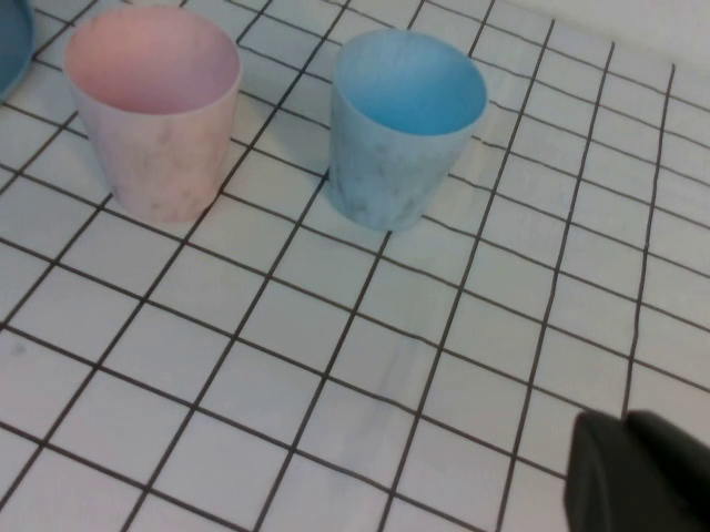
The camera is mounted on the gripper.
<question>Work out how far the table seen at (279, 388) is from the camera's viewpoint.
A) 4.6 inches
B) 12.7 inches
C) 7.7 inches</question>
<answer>B</answer>
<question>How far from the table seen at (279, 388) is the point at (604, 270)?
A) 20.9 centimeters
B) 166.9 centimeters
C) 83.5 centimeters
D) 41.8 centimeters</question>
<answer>A</answer>
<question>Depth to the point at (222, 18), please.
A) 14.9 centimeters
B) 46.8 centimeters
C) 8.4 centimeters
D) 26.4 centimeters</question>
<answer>B</answer>
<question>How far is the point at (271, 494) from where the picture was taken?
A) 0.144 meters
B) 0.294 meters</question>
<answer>B</answer>
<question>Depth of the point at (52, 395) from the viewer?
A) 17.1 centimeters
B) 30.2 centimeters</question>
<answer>B</answer>
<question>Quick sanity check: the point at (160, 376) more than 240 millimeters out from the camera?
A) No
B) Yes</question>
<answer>B</answer>
